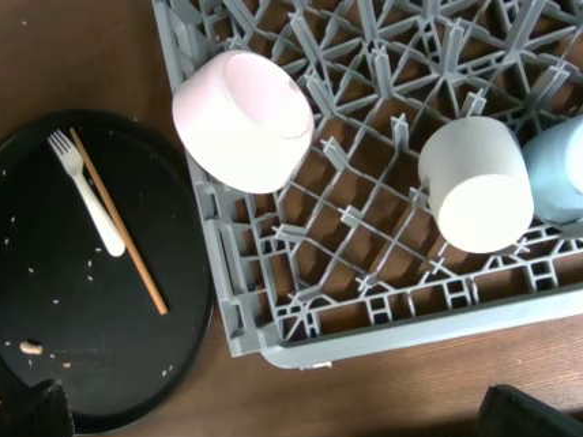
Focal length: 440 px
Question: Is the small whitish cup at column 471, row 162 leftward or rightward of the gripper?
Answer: right

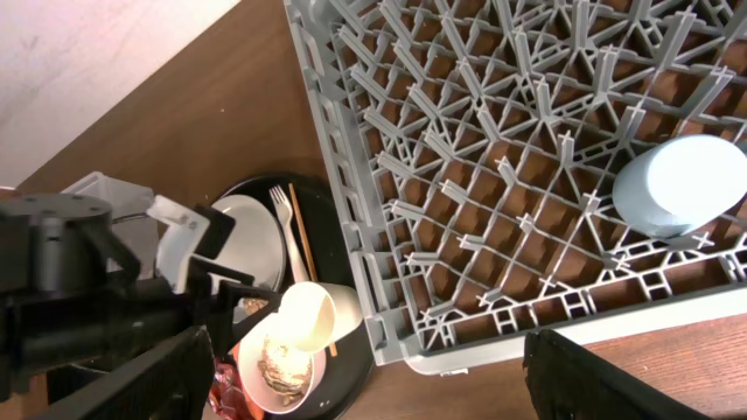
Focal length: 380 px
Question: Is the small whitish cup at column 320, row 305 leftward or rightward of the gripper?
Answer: left

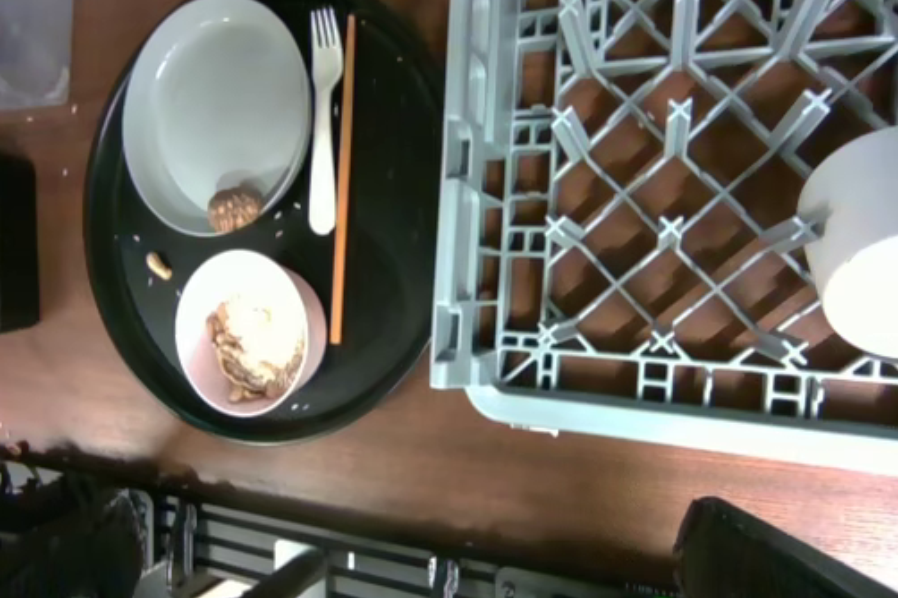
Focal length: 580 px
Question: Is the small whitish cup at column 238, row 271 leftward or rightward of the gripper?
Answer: left

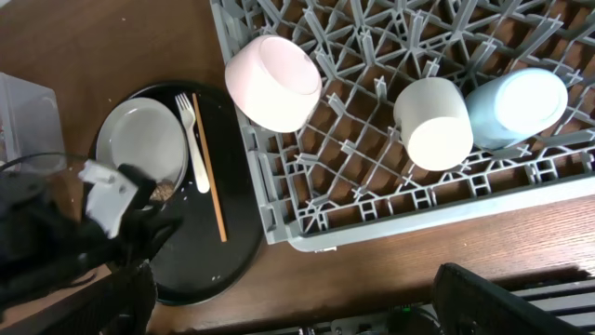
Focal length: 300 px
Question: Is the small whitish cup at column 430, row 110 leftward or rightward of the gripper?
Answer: right

